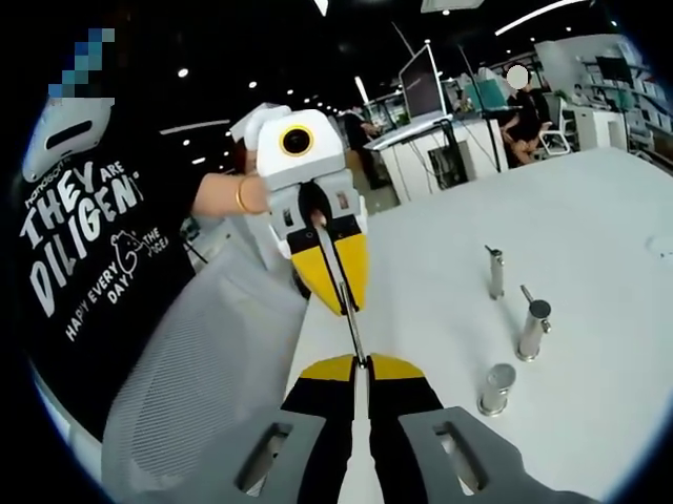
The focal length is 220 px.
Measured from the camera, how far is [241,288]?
32.9cm

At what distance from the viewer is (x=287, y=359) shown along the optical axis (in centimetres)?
31.3

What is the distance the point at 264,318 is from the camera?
335mm

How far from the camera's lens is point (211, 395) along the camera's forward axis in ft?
0.658

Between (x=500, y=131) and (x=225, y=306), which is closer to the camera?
(x=225, y=306)

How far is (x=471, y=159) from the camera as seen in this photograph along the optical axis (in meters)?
1.719

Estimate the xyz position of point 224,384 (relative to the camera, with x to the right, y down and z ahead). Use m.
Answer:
(-0.167, 0.170, 0.226)

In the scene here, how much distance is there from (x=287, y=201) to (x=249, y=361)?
9.55 inches

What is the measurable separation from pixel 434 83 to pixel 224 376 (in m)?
0.830

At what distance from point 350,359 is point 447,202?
0.471 metres

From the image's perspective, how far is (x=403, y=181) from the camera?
184.7 cm

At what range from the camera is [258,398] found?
254mm

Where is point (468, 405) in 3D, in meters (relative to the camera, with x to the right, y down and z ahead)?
(0.102, 0.129, 0.142)

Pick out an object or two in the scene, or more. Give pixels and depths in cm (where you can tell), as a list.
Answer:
- bare pin [493,389]: 10.4 cm
- thin cotter pin [351,323]

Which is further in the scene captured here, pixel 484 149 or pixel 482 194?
pixel 484 149

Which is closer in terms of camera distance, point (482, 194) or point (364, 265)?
point (364, 265)

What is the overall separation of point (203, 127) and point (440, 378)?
15.042ft

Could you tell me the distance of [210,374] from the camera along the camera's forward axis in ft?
0.714
